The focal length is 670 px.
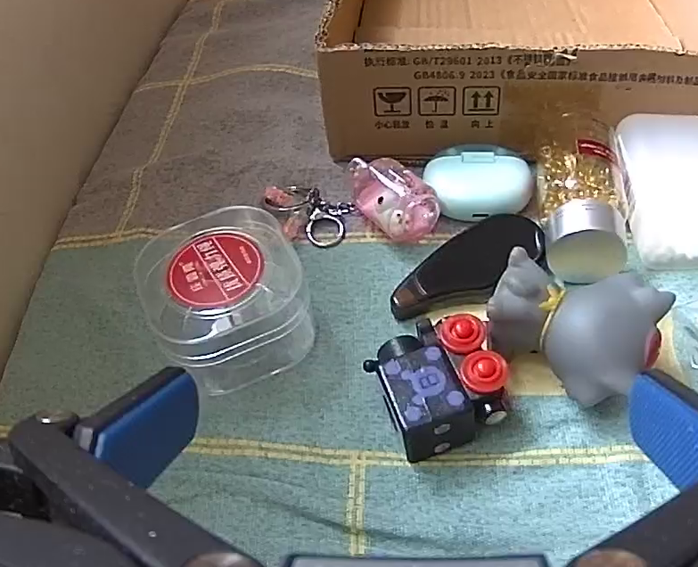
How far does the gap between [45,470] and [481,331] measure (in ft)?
0.69

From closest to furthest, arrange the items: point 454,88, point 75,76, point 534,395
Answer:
point 534,395 → point 454,88 → point 75,76

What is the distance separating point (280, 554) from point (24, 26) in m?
0.30

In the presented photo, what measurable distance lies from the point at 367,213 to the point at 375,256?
0.02 metres

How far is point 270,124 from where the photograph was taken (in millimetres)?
412

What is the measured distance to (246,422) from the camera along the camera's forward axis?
0.922 feet

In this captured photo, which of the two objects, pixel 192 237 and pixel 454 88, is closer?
pixel 192 237

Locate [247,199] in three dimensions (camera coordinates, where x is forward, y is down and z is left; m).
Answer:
(0.373, -0.047, 0.058)

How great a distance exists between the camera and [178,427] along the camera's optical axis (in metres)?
0.13

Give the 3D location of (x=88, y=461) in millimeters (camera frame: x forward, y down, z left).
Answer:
(86, 25, 37)

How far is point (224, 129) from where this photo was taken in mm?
410

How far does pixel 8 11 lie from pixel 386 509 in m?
0.31

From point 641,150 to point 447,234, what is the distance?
4.46 inches

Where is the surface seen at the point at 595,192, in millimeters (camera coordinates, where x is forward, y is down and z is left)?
(304, -43, -119)

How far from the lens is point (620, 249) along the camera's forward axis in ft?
0.95

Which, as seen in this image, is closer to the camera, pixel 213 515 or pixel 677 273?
pixel 213 515

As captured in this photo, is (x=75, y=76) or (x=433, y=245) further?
(x=75, y=76)

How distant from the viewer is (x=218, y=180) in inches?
15.16

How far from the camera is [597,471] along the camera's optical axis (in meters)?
0.25

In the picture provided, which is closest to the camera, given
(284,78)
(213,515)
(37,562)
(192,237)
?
(37,562)

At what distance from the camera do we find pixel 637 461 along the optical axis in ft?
0.82

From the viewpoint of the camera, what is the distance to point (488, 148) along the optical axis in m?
0.36

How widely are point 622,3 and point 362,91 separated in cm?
28.6
